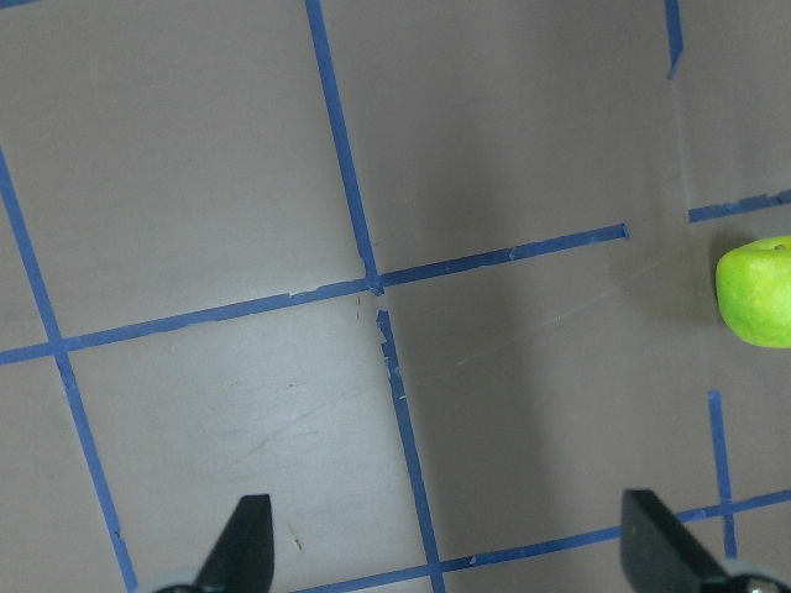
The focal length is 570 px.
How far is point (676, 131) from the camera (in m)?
0.412
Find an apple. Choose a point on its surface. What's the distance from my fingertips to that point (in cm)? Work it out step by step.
Where the fingertips would meet: at (443, 504), depth ≈ 16.0 cm
Apple: at (754, 272), depth ≈ 38.4 cm
Ahead = object depth - fingertip depth = 38.4 - 16.0 = 22.4 cm
Right of the fingertips ≈ 22.6 cm
Down from the fingertips ≈ -7.5 cm
Distance = √(ahead² + right² + down²) = √(22.4² + 22.6² + (-7.5)²) = 32.7 cm
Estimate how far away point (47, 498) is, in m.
0.444
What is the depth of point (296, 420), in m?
0.440
